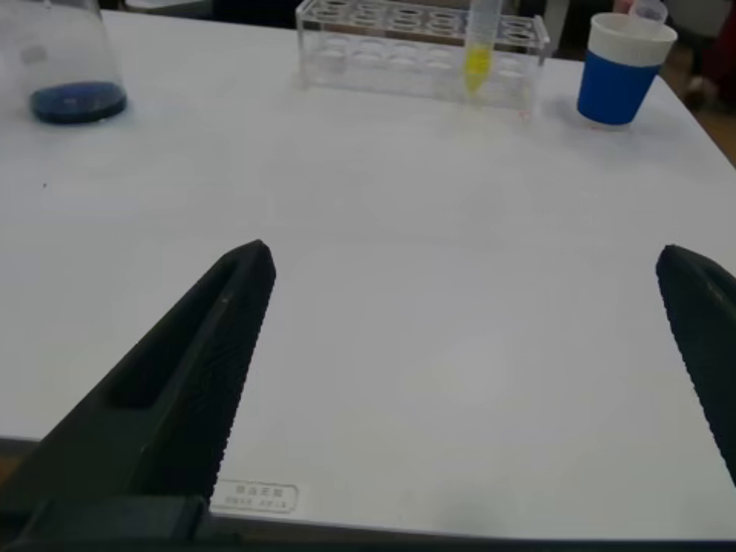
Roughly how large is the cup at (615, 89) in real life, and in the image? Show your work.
Real span ≈ 8.8 cm
Opposite edges: (606, 125), (632, 33)
Apparent span = √((632 - 606)² + (125 - 33)²) = 96 px
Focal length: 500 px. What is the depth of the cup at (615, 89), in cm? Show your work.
Distance from the camera = focal length · real span / apparent span = 500 · 8.8 / 96 = 45.8 cm
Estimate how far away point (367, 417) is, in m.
0.24
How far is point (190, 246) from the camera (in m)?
0.32
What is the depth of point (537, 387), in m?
0.27
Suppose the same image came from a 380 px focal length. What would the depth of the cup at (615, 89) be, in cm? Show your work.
Distance from the camera = focal length · real span / apparent span = 380 · 8.8 / 96 = 34.8 cm
